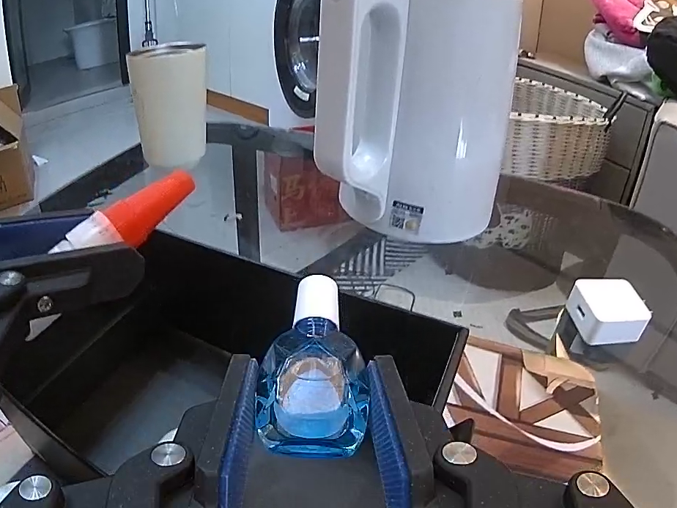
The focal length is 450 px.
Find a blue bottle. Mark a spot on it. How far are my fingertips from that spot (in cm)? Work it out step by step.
Where the fingertips would meet: pixel (315, 383), depth ≈ 12.9 cm
Blue bottle: pixel (312, 391), depth ≈ 11.1 cm
Ahead = object depth − fingertip depth = 11.1 − 12.9 = -1.8 cm
Right of the fingertips ≈ -0.1 cm
Down from the fingertips ≈ -0.3 cm
Straight-line distance = √(ahead² + right² + down²) = √((-1.8)² + (-0.1)² + (-0.3)²) = 1.8 cm
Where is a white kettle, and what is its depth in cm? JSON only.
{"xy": [418, 40], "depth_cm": 27.9}
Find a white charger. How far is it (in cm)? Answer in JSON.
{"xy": [605, 308], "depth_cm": 26.0}
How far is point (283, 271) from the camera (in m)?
0.196
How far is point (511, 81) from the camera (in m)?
0.308
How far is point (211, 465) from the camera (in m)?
0.076
